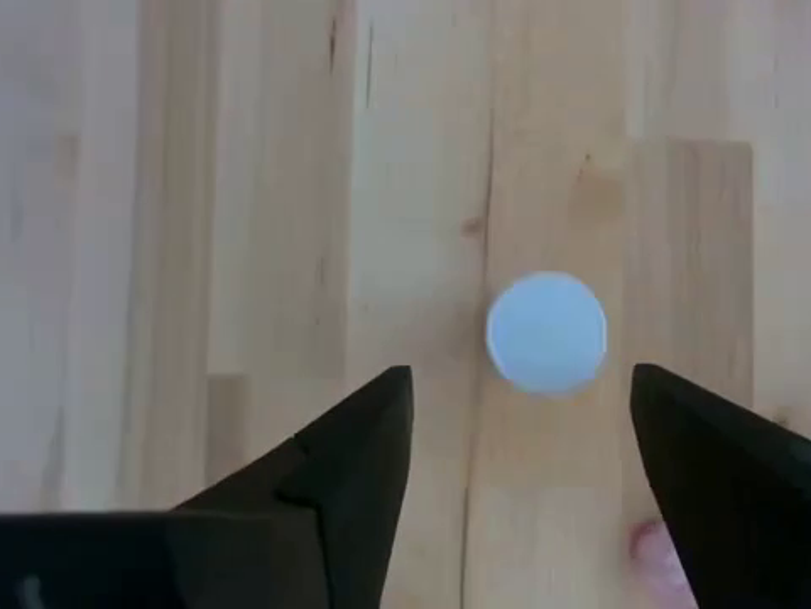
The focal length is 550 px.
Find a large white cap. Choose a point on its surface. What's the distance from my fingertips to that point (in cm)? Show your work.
Where the fingertips would meet: at (540, 396), depth ≈ 10.9 cm
Large white cap: at (544, 320), depth ≈ 11.5 cm
Forward = object depth - fingertip depth = 11.5 - 10.9 = 0.6 cm
Right of the fingertips ≈ 0.2 cm
Down from the fingertips ≈ -1.5 cm
Distance = sqrt(forward^2 + right^2 + down^2) = sqrt(0.6^2 + 0.2^2 + (-1.5)^2) = 1.6 cm
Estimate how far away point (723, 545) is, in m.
0.074
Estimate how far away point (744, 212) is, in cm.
18.3
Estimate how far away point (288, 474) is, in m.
0.063
